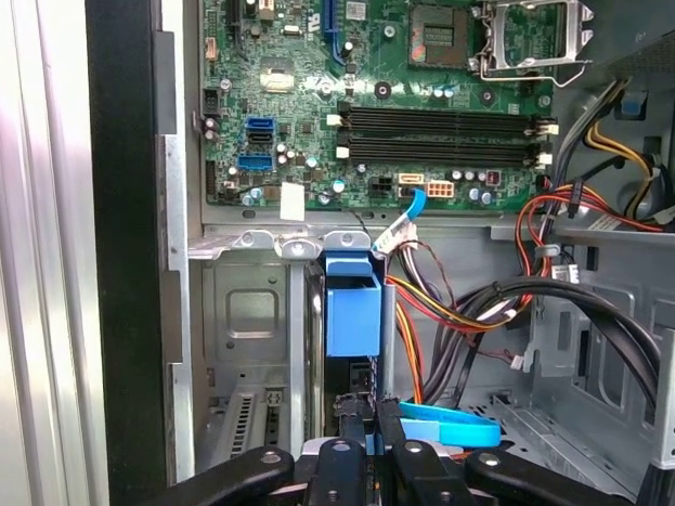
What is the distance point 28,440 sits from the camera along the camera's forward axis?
311 mm

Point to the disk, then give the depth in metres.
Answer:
[353, 303], 0.165 metres

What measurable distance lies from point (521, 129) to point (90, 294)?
335 mm

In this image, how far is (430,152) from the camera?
30.6cm

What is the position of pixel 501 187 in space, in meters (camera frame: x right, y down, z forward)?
(0.122, -0.048, 0.319)

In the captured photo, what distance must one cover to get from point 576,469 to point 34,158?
15.74 inches

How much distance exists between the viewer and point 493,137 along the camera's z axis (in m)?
0.31

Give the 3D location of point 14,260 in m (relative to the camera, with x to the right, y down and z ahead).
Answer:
(-0.229, 0.005, 0.300)

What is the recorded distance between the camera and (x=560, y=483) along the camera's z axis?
93mm

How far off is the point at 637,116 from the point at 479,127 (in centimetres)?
14.0

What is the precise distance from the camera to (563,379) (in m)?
0.30

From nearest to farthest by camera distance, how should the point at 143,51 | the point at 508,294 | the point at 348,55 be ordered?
the point at 143,51 → the point at 508,294 → the point at 348,55

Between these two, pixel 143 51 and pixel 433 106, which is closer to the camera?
pixel 143 51

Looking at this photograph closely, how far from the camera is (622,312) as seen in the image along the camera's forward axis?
0.23 m

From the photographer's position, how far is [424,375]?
32.7 cm

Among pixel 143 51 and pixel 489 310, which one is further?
pixel 489 310

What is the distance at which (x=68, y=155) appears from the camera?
298 mm

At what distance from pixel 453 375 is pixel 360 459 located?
25.0 cm
